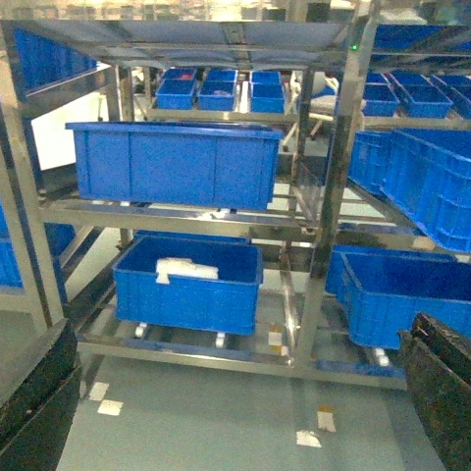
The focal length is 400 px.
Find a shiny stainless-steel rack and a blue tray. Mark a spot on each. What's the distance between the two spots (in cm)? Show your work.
Shiny stainless-steel rack: at (138, 33), depth ≈ 82.0 cm
Blue tray: at (220, 304), depth ≈ 111.9 cm
Gap across the image ≈ 63.3 cm
Depth gap = 111.9 - 82.0 = 29.9 cm
Distance = sqrt(gap across the image^2 + depth gap^2) = sqrt(63.3^2 + 29.9^2) = 70.0 cm
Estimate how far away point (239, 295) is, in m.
1.10
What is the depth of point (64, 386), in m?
0.09
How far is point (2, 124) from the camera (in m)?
0.85
